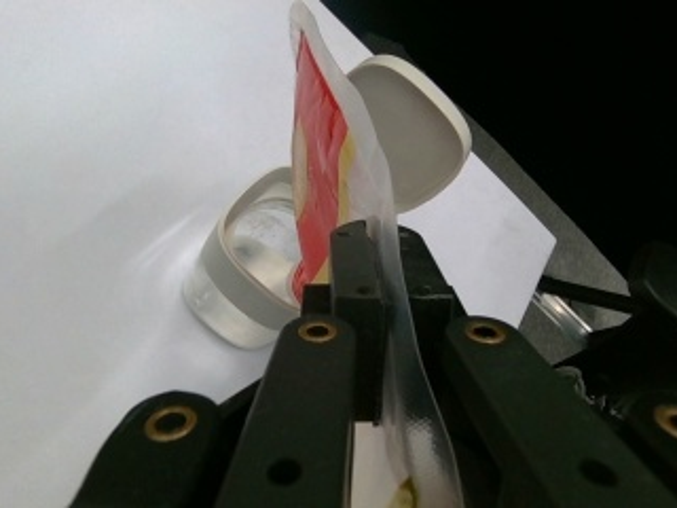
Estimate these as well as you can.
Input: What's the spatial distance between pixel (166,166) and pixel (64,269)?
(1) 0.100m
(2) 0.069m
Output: (1) 0.100m
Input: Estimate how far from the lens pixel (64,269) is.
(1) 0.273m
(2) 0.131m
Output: (1) 0.273m
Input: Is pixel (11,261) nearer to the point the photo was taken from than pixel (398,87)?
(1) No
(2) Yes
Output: (1) No
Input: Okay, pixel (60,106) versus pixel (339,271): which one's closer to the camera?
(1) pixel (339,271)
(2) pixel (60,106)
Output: (1) pixel (339,271)
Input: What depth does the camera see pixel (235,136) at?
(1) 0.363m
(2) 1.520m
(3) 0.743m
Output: (1) 0.363m
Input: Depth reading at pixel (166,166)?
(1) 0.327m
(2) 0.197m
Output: (1) 0.327m
